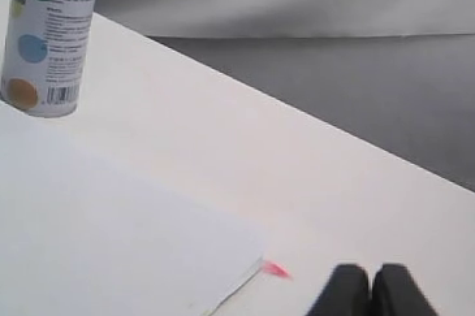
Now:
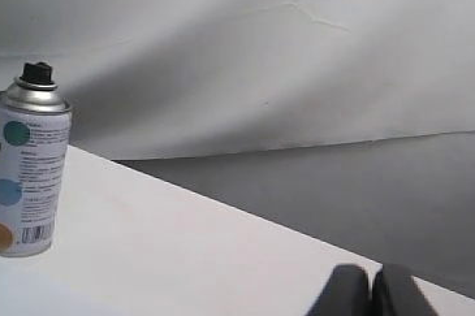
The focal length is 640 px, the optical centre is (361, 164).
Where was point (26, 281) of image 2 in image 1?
[51, 142]
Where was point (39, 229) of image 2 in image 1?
[64, 91]
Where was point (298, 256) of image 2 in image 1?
[321, 145]
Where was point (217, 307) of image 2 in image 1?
[240, 185]
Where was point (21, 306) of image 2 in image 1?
[46, 165]
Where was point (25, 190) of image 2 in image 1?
[50, 49]
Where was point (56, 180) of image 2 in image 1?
[82, 41]
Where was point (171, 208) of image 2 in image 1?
[195, 85]
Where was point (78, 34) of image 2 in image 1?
out of view
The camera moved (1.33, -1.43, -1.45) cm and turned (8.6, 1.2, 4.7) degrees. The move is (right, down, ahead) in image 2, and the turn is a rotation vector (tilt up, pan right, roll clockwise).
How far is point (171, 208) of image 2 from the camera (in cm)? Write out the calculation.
In image 1: (195, 85)
Lens distortion: small
With the camera's turn undone = (195, 85) rotated by (-8.6, -1.2, -4.7) degrees = (180, 196)
Disparity in y = 196 - 208 = -12 px
Pixels from centre = 196 - 164 = 32 px
Depth = (focal length * move down - pixels from centre * move ahead) / disparity = (640 * (-1.43) - 32 * (-1.45)) / (-12) = (-915.2 - (-46.4)) / (-12) = -868.8 / (-12) = 72.4 cm
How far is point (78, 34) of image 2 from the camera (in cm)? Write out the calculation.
In image 1: out of view, so can't triangulate
Depth by eye ≈ 107.1 cm
